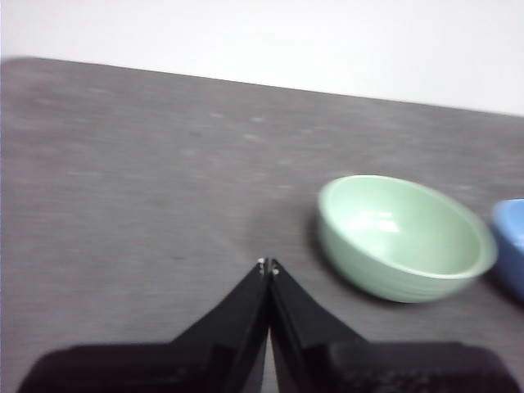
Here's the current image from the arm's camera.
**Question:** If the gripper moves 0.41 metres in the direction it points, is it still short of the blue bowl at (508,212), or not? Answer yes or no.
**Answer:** No

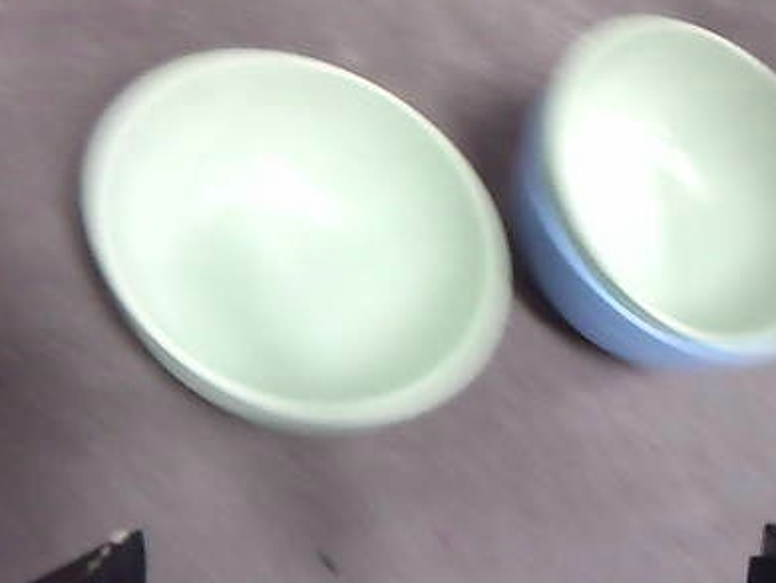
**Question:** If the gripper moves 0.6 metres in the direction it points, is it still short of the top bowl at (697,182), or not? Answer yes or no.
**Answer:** No

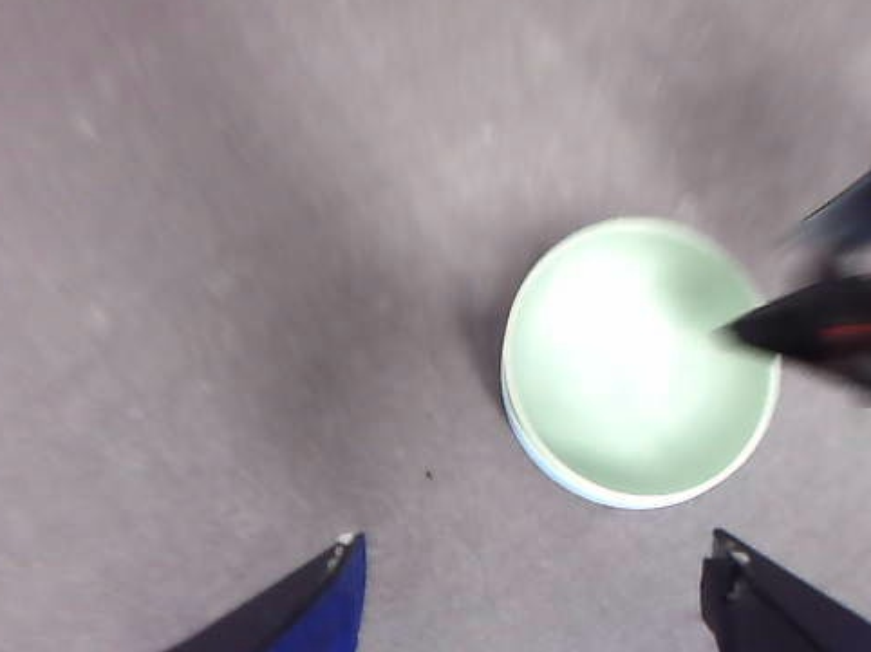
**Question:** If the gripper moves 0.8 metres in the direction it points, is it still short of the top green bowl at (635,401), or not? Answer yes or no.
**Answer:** No

